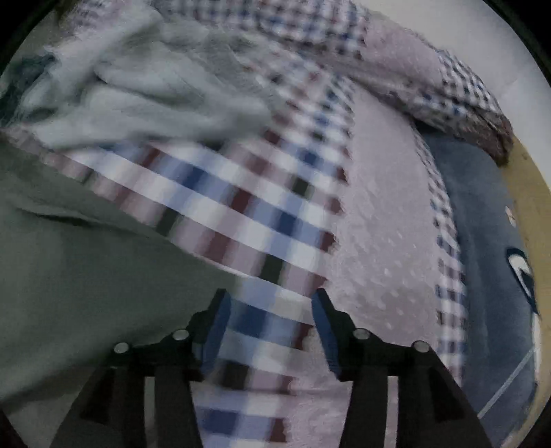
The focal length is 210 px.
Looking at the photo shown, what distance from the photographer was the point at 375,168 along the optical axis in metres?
0.286

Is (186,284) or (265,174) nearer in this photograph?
(186,284)

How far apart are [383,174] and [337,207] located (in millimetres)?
135

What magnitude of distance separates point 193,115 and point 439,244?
1.400 ft

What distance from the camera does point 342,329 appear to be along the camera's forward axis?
0.084 meters

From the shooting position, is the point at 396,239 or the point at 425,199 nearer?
the point at 396,239

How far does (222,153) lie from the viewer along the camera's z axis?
0.202m

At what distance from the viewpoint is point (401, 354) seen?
6.5 centimetres

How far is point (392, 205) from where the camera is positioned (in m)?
0.273

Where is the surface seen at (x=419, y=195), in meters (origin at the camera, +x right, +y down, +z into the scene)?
(0.277, -0.082, 0.321)

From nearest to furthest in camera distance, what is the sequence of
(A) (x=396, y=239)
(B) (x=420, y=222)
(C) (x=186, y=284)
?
(C) (x=186, y=284) < (A) (x=396, y=239) < (B) (x=420, y=222)

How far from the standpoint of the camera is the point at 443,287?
265 millimetres

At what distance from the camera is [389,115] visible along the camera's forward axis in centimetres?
41.7

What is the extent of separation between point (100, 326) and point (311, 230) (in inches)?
8.42

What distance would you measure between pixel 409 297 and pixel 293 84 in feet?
1.272

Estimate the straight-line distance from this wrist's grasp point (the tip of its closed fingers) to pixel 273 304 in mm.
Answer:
48

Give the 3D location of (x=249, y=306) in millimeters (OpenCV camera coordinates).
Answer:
(-18, 55, 166)

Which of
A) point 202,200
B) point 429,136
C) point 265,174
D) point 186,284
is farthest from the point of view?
point 429,136

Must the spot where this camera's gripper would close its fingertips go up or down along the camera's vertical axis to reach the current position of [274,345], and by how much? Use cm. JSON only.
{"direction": "down", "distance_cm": 5.2}

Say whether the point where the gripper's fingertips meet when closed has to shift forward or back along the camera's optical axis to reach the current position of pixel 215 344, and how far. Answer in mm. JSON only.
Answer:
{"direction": "back", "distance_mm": 44}

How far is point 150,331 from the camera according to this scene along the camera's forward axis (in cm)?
13.1

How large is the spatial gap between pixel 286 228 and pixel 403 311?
0.182 m

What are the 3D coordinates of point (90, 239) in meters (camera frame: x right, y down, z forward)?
(-0.155, 0.001, 0.132)

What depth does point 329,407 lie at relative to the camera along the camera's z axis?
0.481ft

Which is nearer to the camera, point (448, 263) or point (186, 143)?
point (186, 143)

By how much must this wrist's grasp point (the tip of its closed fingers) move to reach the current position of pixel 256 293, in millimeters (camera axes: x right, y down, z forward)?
(-14, 9, 43)

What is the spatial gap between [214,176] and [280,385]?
7.80 inches
